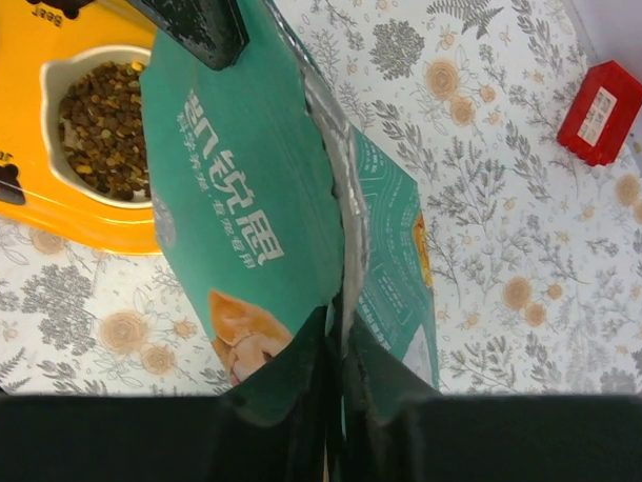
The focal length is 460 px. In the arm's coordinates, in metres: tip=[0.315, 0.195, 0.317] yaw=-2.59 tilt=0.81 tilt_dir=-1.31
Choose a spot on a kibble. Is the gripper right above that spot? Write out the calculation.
Kibble: at (99, 126)
Where the gripper would land: (247, 243)
Gap right in the picture ≈ -0.117 m
Gap up in the picture ≈ 0.099 m
Picture right, in the arm's axes = (cos(yaw), sin(yaw)) = (cos(-2.59), sin(-2.59)) = (-0.852, -0.524)
Picture up, in the arm's axes = (-sin(yaw), cos(yaw)) = (0.524, -0.852)
Move = gap right * picture right + gap up * picture up = -0.117 * (-0.852, -0.524) + 0.099 * (0.524, -0.852) = (0.152, -0.023) m
Target = tip + move = (0.315, 0.195) + (0.152, -0.023) = (0.467, 0.172) m
Length of the move = sqrt(0.152^2 + (-0.023)^2) = 0.154 m
Lined up (within 0.02 m)? 0.154 >= 0.02, so no
